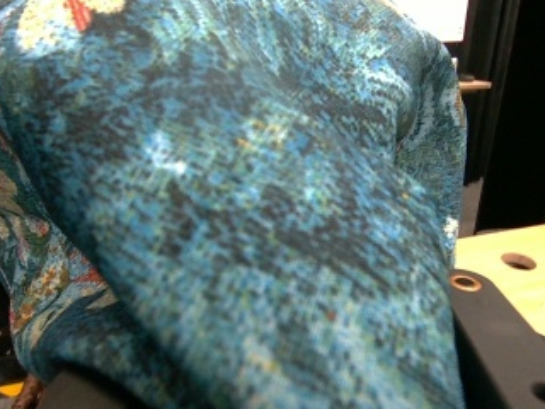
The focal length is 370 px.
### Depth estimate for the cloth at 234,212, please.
It's 2.4 in away.

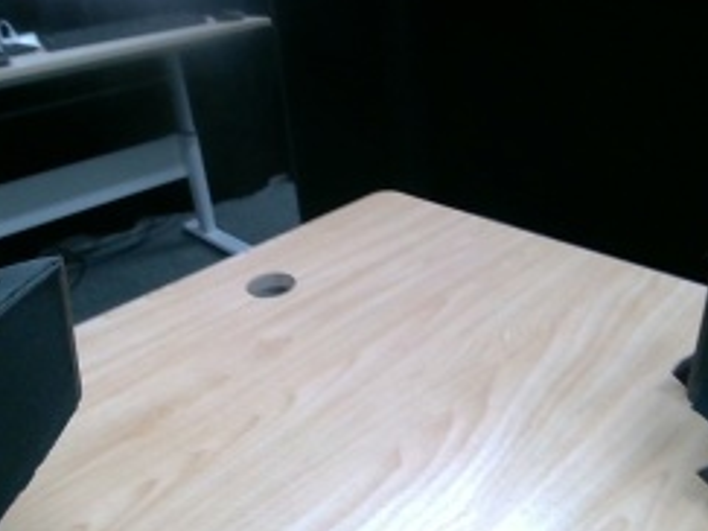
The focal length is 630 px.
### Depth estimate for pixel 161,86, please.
It's 81.6 in away.

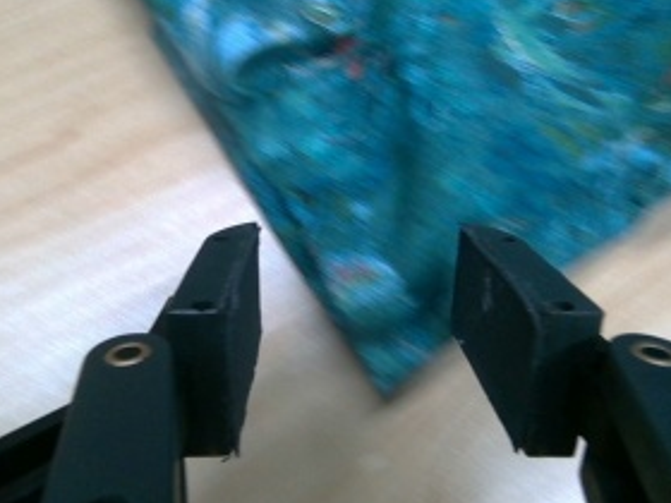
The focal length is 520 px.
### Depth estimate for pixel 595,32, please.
It's 6.4 in away.

